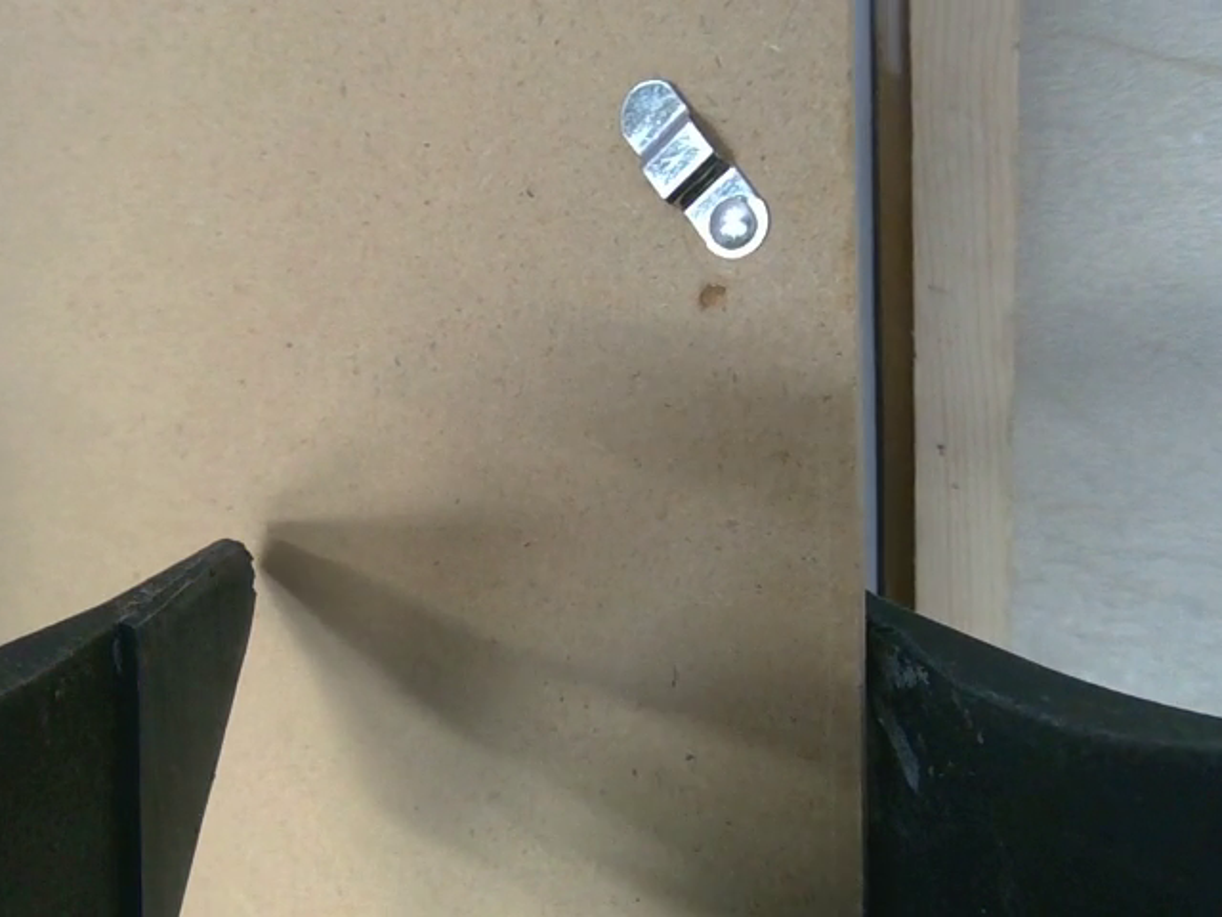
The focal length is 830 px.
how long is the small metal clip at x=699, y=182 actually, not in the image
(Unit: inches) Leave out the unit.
1.0
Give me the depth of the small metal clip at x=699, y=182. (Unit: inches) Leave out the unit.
3.9
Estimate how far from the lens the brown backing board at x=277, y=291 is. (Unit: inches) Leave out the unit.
5.7
